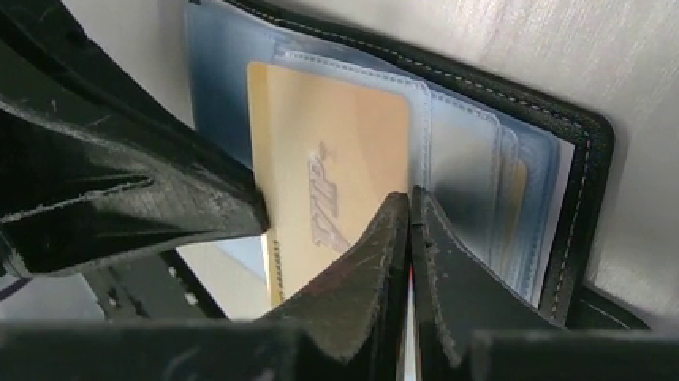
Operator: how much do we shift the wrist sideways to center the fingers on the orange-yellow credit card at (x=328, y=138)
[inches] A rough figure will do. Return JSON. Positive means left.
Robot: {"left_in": 1}
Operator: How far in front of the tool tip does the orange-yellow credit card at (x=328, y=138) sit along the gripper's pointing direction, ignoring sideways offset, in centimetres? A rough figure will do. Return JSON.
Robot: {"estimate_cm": 2}
